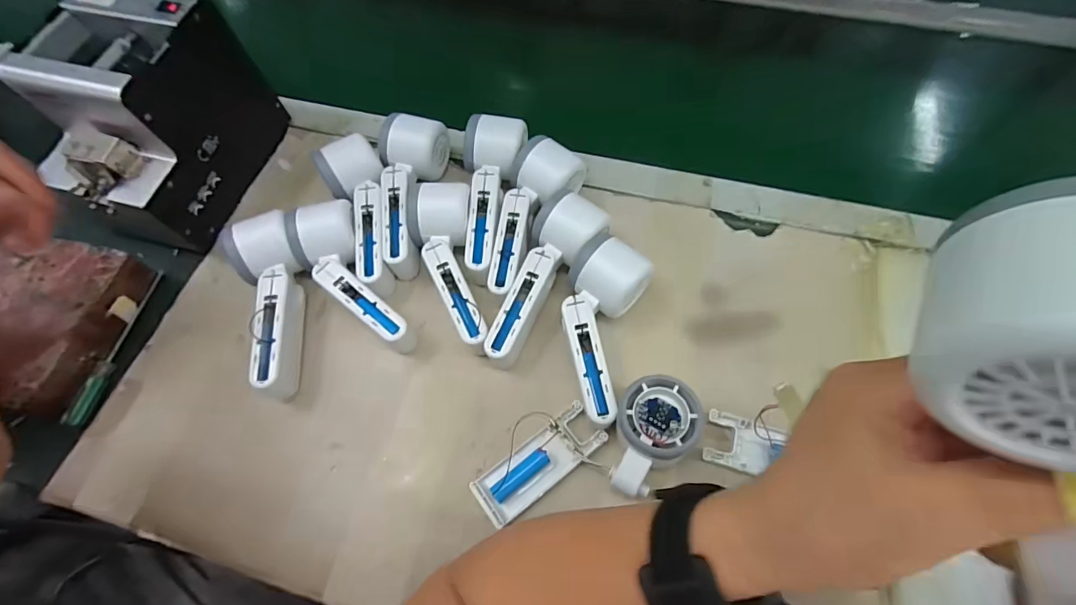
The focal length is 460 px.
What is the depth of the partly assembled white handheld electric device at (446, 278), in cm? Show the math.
Edge pixels: (455, 182), (477, 352)
Actual size ~ 15.4 cm
Size in pixels = sqrt((477 - 455)**2 + (352 - 182)**2) = 171 px
Depth = focal length * actual size / size in pixels = 460 * 15.4 / 171 = 41.4 cm
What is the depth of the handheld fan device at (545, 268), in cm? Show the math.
Edge pixels: (587, 200), (484, 350)
Actual size ~ 15.8 cm
Size in pixels = sqrt((587 - 484)**2 + (350 - 200)**2) = 182 px
Depth = focal length * actual size / size in pixels = 460 * 15.8 / 182 = 39.9 cm
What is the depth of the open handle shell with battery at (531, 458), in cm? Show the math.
Edge pixels: (481, 507), (605, 430)
Actual size ~ 11.2 cm
Size in pixels = sqrt((605 - 481)**2 + (507 - 430)**2) = 146 px
Depth = focal length * actual size / size in pixels = 460 * 11.2 / 146 = 35.3 cm
